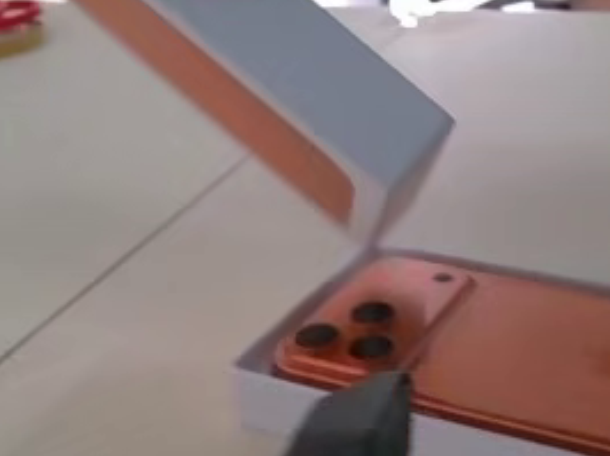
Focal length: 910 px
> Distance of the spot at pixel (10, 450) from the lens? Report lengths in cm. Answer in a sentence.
The camera sees the spot at pixel (10, 450) at a depth of 29.5 cm.
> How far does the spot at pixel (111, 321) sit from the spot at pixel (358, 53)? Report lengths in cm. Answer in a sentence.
The real-world distance between the spot at pixel (358, 53) and the spot at pixel (111, 321) is approximately 17.5 cm.
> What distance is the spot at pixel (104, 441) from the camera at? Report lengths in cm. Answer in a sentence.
The z-distance from the camera to the spot at pixel (104, 441) is 29.2 cm.
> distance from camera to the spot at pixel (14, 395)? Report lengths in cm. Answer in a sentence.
The range from the camera to the spot at pixel (14, 395) is 32.4 cm.
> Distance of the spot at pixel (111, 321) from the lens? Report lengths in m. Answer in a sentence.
The z-distance from the camera to the spot at pixel (111, 321) is 0.361 m.
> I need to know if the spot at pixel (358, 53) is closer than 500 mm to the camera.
yes
